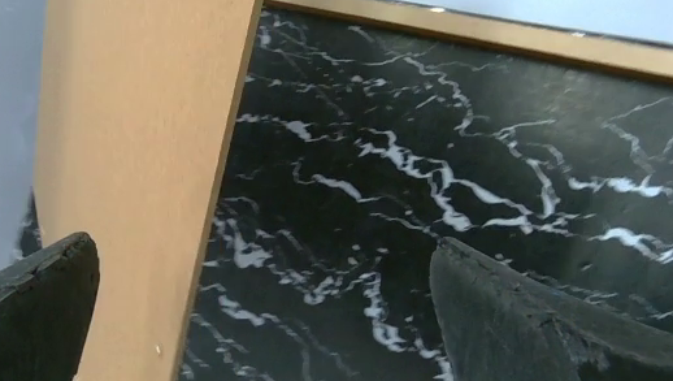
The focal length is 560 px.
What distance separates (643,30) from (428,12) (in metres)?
0.146

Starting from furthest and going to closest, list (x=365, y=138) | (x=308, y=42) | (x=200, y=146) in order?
(x=308, y=42), (x=365, y=138), (x=200, y=146)

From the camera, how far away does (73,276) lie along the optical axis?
125mm

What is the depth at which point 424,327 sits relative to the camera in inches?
17.36

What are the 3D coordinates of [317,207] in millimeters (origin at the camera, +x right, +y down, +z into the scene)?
(-18, 14, 492)

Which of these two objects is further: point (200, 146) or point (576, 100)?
point (576, 100)

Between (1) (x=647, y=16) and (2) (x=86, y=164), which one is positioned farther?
(1) (x=647, y=16)

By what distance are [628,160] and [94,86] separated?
0.338m

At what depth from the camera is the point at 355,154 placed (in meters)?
0.480

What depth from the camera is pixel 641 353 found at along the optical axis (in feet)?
0.261

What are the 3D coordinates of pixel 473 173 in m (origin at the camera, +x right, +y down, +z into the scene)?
(0.101, -0.013, 0.436)

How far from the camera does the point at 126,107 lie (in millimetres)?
225

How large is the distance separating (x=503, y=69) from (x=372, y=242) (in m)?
0.167

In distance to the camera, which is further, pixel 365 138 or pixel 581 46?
pixel 365 138

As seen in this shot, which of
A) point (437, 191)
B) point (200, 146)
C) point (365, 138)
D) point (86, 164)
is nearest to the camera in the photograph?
point (200, 146)

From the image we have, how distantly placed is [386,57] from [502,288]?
38.9cm

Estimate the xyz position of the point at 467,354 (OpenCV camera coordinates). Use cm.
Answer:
(2.8, 3.6, 12.8)

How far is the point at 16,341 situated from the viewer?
9.7 centimetres

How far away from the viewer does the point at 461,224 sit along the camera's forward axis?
1.432 feet

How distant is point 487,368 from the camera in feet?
0.380

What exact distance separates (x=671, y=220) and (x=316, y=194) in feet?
0.842

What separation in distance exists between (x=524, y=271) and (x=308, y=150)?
0.202 m

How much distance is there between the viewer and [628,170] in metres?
0.392
